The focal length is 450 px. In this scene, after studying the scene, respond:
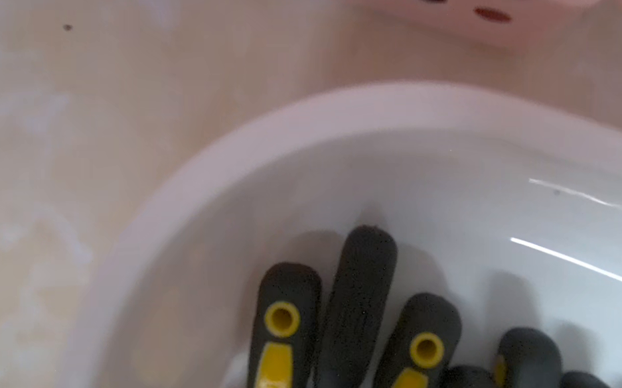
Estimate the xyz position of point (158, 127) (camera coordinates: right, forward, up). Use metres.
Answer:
(-0.040, 0.131, 0.016)

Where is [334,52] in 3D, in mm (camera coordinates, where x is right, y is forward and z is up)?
(7, 124, 35)

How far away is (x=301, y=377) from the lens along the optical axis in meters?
0.110

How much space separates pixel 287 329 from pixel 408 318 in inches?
1.19

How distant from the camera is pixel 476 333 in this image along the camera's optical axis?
0.119 metres

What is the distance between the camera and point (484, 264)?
11.8cm

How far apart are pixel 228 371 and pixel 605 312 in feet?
0.350

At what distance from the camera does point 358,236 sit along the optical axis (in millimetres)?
110

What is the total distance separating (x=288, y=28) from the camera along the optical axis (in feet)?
0.413

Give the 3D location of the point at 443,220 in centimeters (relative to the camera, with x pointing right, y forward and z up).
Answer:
(3.7, 12.0, -0.7)

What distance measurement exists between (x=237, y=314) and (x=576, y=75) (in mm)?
110

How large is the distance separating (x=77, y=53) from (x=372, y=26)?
0.261 ft

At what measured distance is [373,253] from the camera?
10.9 cm

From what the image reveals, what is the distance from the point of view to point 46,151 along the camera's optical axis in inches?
5.34

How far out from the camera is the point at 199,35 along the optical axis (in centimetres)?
12.9

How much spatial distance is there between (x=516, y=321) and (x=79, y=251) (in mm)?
124

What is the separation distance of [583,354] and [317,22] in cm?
11.4

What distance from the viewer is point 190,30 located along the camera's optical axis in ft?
0.425
